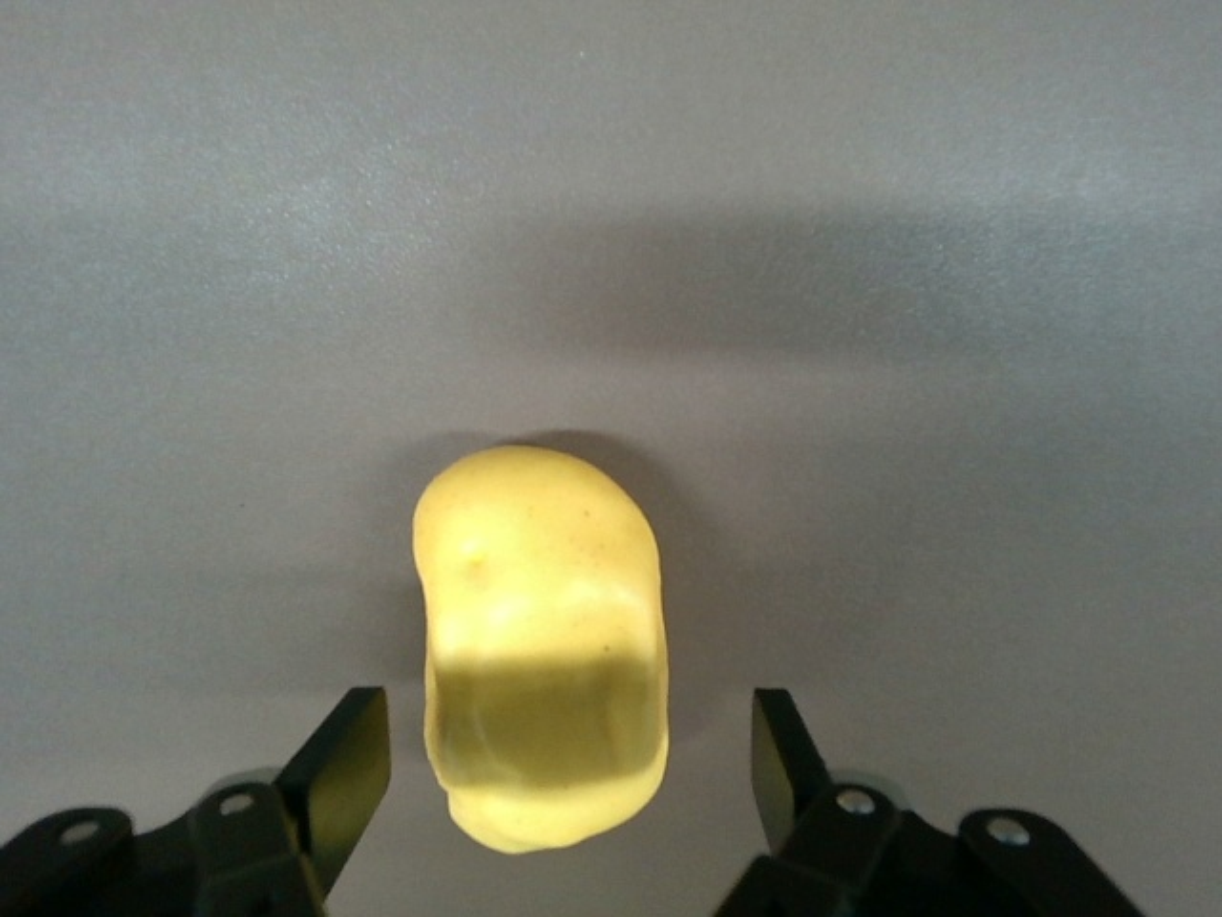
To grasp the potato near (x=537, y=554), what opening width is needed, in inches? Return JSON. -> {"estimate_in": 2.0}
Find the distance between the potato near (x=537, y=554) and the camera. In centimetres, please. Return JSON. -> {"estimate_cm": 14.8}
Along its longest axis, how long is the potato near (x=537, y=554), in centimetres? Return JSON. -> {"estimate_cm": 8.4}
